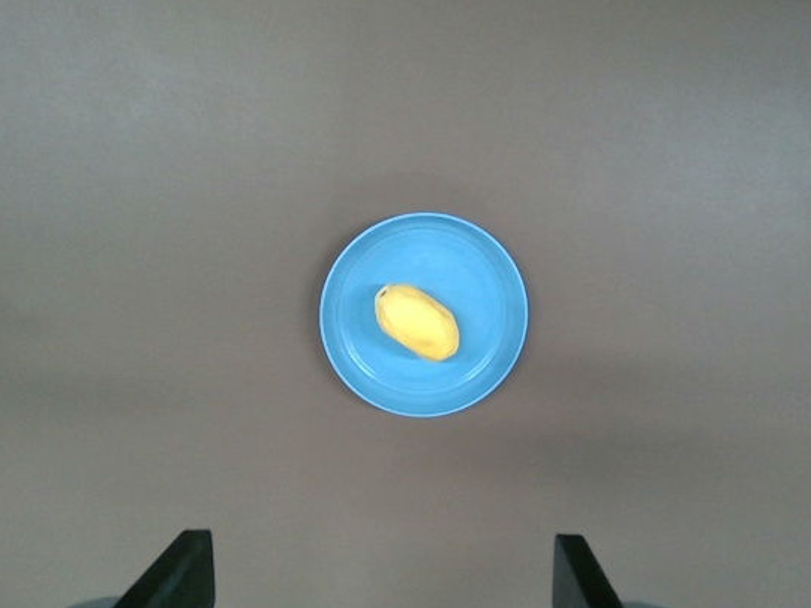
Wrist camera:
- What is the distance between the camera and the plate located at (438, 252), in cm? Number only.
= 55.7
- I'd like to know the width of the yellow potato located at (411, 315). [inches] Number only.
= 1.9
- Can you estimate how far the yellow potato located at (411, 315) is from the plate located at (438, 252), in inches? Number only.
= 3.1
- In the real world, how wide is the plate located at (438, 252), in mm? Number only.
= 200
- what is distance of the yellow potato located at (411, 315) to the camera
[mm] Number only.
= 515
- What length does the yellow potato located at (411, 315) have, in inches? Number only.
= 3.5
